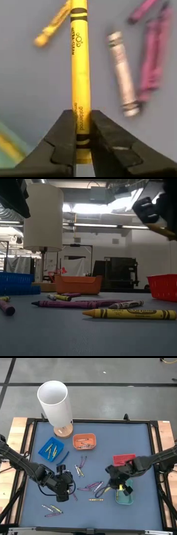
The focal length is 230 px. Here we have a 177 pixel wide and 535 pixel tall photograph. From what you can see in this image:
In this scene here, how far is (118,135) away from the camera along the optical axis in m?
0.081

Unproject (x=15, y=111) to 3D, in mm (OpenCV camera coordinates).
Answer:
(-67, 21, 206)

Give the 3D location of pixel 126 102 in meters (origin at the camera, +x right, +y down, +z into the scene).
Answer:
(0.033, 0.013, 0.216)

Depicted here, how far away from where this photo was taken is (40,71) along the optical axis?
214 millimetres

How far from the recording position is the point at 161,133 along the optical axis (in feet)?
0.731

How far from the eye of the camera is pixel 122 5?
235 mm

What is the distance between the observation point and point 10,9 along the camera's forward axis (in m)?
0.218

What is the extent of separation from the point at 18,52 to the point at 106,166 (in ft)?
0.535

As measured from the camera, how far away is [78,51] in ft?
0.355

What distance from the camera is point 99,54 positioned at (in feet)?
0.737

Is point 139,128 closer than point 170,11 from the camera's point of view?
Yes

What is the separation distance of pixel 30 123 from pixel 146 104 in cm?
10.9

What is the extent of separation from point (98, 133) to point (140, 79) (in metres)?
0.148

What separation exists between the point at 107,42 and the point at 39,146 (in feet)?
0.567

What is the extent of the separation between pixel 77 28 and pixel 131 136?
0.185ft

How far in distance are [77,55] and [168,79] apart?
0.147 m

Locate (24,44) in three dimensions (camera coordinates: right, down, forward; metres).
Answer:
(-0.061, -0.042, 0.216)

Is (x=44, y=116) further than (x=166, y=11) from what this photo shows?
No

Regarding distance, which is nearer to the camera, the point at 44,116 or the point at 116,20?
the point at 44,116

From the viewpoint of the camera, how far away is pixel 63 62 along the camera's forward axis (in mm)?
218

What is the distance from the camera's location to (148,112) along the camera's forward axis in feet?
0.734
